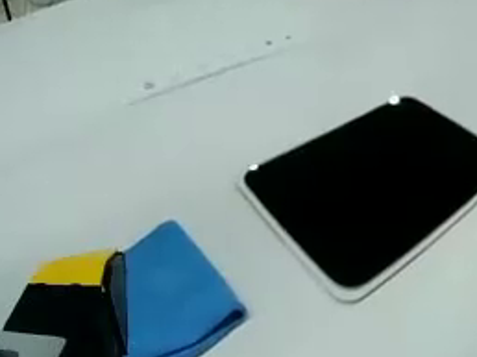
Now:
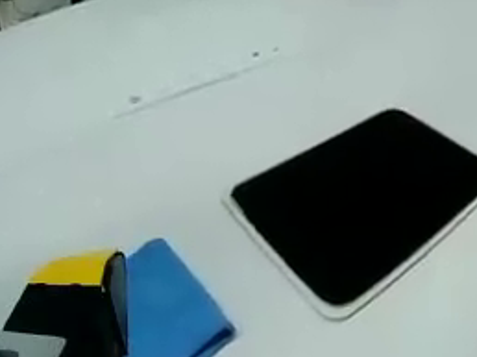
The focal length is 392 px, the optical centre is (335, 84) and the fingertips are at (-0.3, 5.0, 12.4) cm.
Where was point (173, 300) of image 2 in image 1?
[183, 282]
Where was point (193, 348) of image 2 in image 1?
[203, 330]
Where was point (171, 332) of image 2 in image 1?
[180, 314]
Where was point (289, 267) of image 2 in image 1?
[302, 249]
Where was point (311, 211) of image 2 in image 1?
[324, 195]
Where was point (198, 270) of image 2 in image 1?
[210, 252]
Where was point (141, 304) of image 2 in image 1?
[150, 290]
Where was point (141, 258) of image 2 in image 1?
[153, 240]
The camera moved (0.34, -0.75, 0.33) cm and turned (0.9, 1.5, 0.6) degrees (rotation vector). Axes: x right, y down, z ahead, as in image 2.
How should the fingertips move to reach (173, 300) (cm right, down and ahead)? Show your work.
Same point in image 1: (183, 282)
Lens distortion: too large to triangulate
Depth by eye ≈ 23.3 cm
Right of the camera ≈ -11.6 cm
Down from the camera ≈ 15.5 cm
From the fingertips = (right, down, depth) − fingertips = (-11.6, 15.5, 23.3) − (-0.3, 5.0, 12.4) = (-11.3, 10.5, 10.9) cm
Between the fingers? no
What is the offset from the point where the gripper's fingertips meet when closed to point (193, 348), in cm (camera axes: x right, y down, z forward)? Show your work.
Same point in image 1: (203, 330)
Lens distortion: too large to triangulate
Depth by eye ≈ 20.4 cm
Right of the camera ≈ -9.4 cm
Down from the camera ≈ 17.5 cm
From the fingertips = (right, down, depth) − fingertips = (-9.4, 17.5, 20.4) − (-0.3, 5.0, 12.4) = (-9.1, 12.5, 8.0) cm
Between the fingers? no
